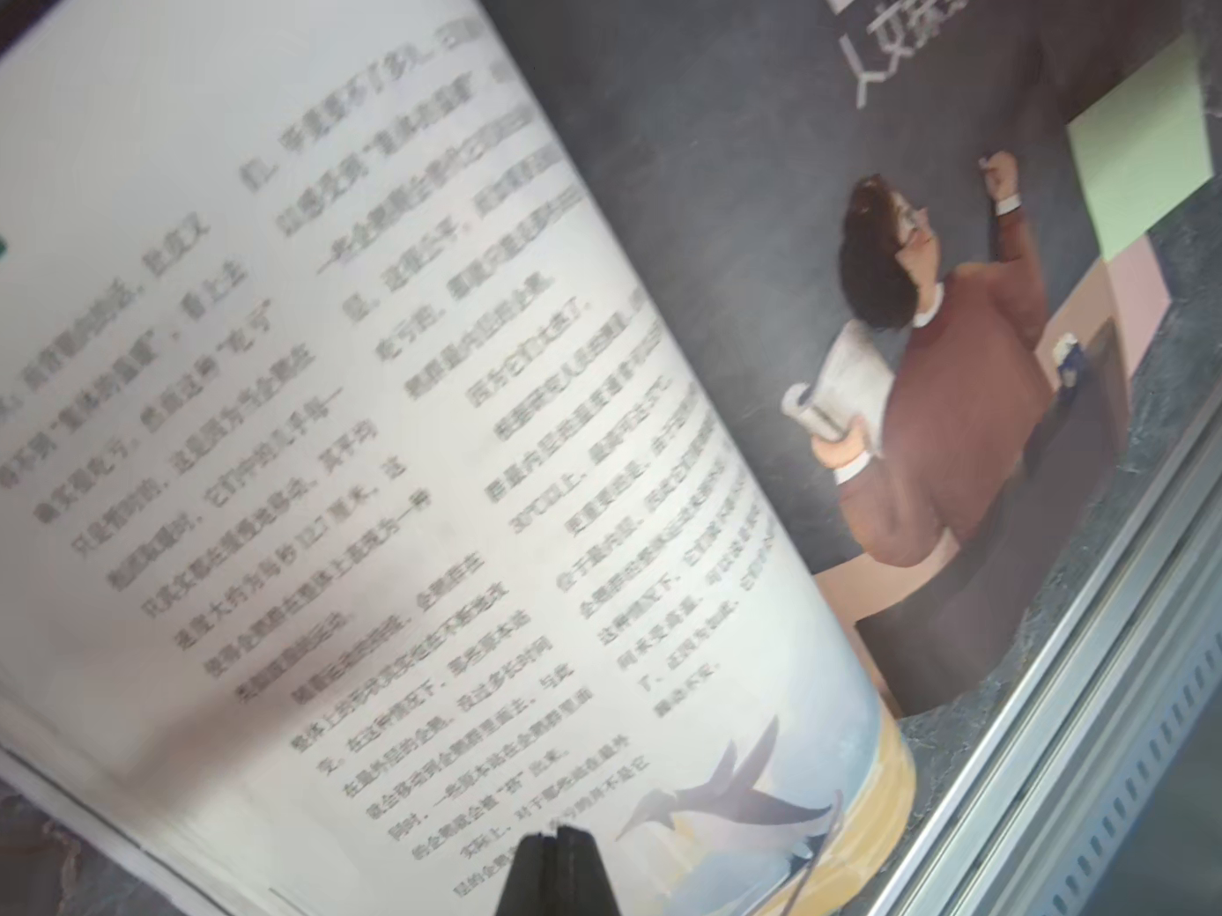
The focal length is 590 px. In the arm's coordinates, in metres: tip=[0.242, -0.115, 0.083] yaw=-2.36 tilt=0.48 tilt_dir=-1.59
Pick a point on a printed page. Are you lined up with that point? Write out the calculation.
Printed page: at (219, 424)
Spot straight below the gripper: (484, 718)
Error right in the picture ≈ -0.050 m
Error up in the picture ≈ 0.066 m
Picture right, in the arm's axes = (cos(yaw), sin(yaw)) = (cos(-2.36), sin(-2.36)) = (-0.710, -0.704)
Picture up, in the arm's axes = (-sin(yaw), cos(yaw)) = (0.704, -0.710)
Move = error right × picture right + error up × picture up = -0.050 × (-0.710, -0.704) + 0.066 × (0.704, -0.710) = (0.082, -0.012) m
Goal = tip + move = (0.242, -0.115) + (0.082, -0.012) = (0.324, -0.127) m
Length of the move = √(0.082² + (-0.012)²) = 0.083 m
Lined up (within 0.02 m)? 0.083 ≥ 0.02, so no
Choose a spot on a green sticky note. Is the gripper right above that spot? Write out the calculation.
Green sticky note: at (1141, 134)
Spot straight below the gripper: (484, 718)
Error right in the picture ≈ 0.267 m
Error up in the picture ≈ 0.170 m
Picture right, in the arm's axes = (cos(yaw), sin(yaw)) = (cos(-2.36), sin(-2.36)) = (-0.710, -0.704)
Picture up, in the arm's axes = (-sin(yaw), cos(yaw)) = (0.704, -0.710)
Move = error right × picture right + error up × picture up = 0.267 × (-0.710, -0.704) + 0.170 × (0.704, -0.710) = (-0.070, -0.309) m
Goal = tip + move = (0.242, -0.115) + (-0.070, -0.309) = (0.172, -0.424) m
Length of the move = √((-0.070)² + (-0.309)²) = 0.317 m
Lined up (within 0.02 m)? 0.317 ≥ 0.02, so no
